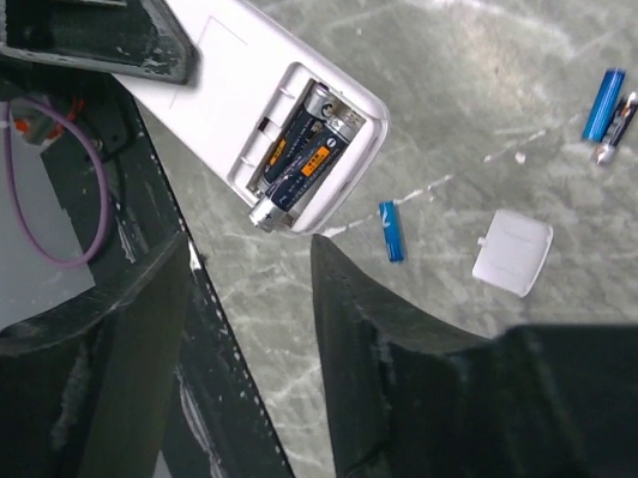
What lateral correction lines the TCP up with the battery cover at pixel <517, 241>?
A: right by 17.0 centimetres
B: left by 17.0 centimetres
A
how much distance between gripper fingers and the small blue battery at pixel <600, 118>
A: 13.6 centimetres
B: 25.0 centimetres
C: 83.4 centimetres
D: 45.6 centimetres
B
How far does the hand have to reach forward to get level with the battery cover at pixel <517, 241>?
A: 8.9 centimetres
B: 5.1 centimetres
A
